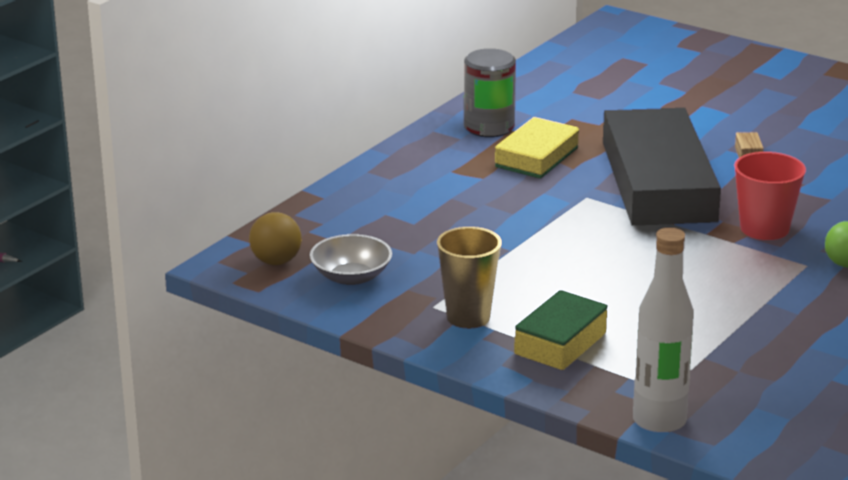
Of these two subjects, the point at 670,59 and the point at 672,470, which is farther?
the point at 670,59

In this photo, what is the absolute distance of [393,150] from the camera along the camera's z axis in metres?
2.831

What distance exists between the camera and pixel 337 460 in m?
3.122

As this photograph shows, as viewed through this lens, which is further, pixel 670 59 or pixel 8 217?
pixel 8 217

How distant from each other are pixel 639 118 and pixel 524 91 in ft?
0.863

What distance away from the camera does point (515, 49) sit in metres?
3.233

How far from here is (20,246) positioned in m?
3.863

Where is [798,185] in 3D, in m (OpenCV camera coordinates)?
(0.478, -0.070, 2.558)

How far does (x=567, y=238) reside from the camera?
8.526 feet

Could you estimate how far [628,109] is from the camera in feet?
9.267

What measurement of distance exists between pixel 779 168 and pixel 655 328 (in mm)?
552

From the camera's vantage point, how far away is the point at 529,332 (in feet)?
7.609

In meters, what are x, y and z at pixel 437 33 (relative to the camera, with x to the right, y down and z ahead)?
(0.020, -0.312, 3.025)

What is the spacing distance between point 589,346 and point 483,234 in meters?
0.186

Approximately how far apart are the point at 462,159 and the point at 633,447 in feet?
2.389

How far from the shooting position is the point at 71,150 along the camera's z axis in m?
4.563
